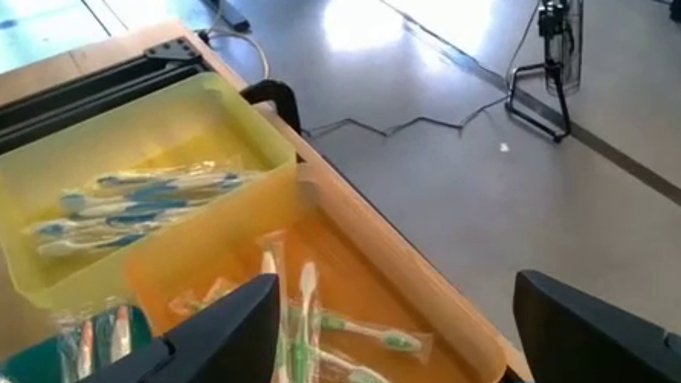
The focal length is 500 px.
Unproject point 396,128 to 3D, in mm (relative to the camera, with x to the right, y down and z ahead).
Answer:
(214, -238, 1883)

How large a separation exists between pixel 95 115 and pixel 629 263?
1.453 m

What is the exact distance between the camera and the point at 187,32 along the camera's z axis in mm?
738

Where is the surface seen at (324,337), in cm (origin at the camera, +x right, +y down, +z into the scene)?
(-1.3, 12.0, 40.1)

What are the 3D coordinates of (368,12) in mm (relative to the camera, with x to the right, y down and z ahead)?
(144, -896, 2496)

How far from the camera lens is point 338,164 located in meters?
1.770

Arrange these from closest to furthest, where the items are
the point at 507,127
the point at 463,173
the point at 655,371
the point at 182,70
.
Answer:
1. the point at 655,371
2. the point at 182,70
3. the point at 463,173
4. the point at 507,127

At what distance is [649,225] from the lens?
152.1cm

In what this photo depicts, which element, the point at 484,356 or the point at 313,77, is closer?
the point at 484,356

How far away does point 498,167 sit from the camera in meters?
1.721

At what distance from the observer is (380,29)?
2377mm

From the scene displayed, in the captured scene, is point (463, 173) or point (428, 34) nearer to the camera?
point (463, 173)

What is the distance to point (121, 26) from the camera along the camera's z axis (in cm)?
248.1

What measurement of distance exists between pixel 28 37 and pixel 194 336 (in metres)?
2.912

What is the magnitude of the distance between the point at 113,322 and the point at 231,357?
31.8 cm

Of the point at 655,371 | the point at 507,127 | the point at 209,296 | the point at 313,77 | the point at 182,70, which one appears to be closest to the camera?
the point at 655,371

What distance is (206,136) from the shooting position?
0.578 m

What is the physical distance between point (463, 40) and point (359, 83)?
0.578 m

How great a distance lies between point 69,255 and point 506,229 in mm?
1321

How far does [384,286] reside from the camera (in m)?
0.428

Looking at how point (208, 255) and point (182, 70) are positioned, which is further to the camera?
point (182, 70)

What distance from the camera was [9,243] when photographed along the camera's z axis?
1.416 feet

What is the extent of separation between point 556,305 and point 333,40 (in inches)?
93.12
